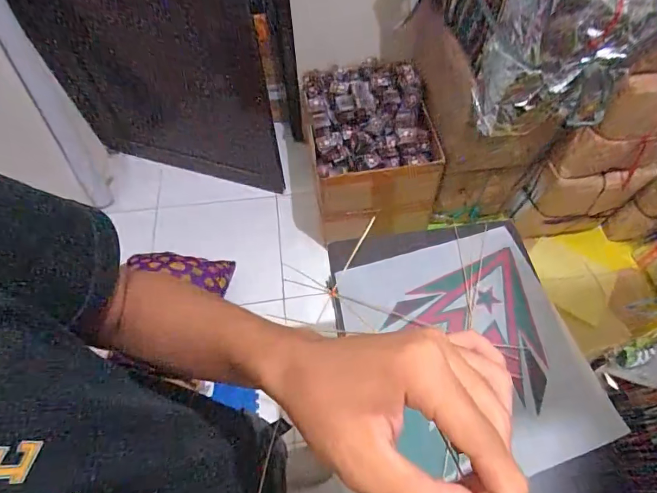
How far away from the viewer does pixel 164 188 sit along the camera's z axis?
74.01 inches

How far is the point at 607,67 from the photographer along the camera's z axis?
867mm

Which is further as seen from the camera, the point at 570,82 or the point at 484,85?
the point at 484,85

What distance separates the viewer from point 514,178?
1405 mm

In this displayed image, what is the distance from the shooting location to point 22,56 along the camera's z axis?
4.400 ft

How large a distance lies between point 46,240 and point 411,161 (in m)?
1.17

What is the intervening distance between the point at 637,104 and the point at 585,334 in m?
0.80

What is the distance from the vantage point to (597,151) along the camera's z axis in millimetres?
1206

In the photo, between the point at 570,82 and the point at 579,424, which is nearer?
the point at 579,424

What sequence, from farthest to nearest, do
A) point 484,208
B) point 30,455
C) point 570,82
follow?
1. point 484,208
2. point 570,82
3. point 30,455

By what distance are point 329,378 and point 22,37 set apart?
1615 mm

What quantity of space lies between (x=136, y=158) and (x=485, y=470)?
205.6 cm

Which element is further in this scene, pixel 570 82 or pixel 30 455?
pixel 570 82

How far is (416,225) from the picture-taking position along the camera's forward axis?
1.52 meters

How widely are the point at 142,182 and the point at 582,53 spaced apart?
1764 millimetres

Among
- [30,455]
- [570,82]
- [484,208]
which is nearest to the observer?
[30,455]

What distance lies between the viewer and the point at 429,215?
1.47 metres

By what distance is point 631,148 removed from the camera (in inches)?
46.62

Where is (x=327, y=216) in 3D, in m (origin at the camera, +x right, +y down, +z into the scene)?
(0.001, -0.123, 1.625)

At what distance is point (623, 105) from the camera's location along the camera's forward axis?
1060mm

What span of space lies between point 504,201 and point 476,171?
240mm

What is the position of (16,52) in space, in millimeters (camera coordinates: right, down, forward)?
(-937, -586, 1305)

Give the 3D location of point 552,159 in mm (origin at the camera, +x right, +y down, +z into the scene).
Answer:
(780, -303, 1298)
